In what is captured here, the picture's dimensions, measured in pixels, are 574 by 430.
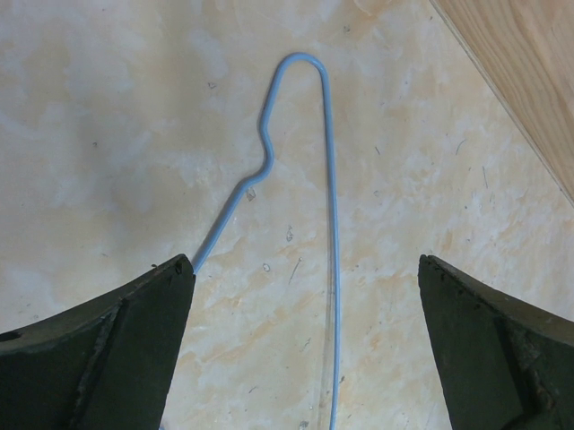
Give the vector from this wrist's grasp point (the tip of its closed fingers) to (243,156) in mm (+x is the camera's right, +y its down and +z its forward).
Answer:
(-31, -52, 69)

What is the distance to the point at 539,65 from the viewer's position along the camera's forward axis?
297 mm

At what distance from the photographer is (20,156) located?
16.3cm

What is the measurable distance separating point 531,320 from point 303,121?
179mm

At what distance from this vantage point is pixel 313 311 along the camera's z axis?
0.873 feet

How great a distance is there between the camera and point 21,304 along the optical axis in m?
0.17

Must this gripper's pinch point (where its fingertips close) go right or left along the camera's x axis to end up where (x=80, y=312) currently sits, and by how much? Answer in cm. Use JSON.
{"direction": "left", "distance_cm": 5.6}

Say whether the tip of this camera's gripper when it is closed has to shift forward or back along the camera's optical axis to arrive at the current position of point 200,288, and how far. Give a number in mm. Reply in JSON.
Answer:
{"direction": "forward", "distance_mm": 68}

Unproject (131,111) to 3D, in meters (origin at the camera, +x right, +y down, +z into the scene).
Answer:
(-0.072, -0.048, 0.183)

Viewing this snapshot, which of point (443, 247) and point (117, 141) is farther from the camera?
point (443, 247)

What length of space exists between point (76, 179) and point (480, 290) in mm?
167

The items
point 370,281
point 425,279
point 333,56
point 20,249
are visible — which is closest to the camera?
point 425,279

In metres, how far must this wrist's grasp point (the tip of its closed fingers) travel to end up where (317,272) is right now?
0.12

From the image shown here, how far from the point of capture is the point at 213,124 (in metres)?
0.21

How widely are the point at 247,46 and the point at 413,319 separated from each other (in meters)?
0.26

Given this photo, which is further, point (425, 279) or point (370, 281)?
point (370, 281)

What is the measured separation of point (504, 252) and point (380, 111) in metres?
0.24

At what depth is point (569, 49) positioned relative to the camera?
407 mm

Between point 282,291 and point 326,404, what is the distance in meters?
0.11

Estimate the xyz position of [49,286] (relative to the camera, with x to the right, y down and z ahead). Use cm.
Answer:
(-10.6, 3.2, 17.6)

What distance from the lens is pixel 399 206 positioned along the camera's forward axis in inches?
11.76

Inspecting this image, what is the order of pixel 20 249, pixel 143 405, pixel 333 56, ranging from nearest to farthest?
1. pixel 143 405
2. pixel 20 249
3. pixel 333 56

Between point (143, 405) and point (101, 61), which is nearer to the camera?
point (143, 405)

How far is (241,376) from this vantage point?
0.794 feet

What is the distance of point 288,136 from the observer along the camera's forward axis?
232mm

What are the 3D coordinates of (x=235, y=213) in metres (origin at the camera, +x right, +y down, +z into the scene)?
(-0.029, -0.001, 0.222)
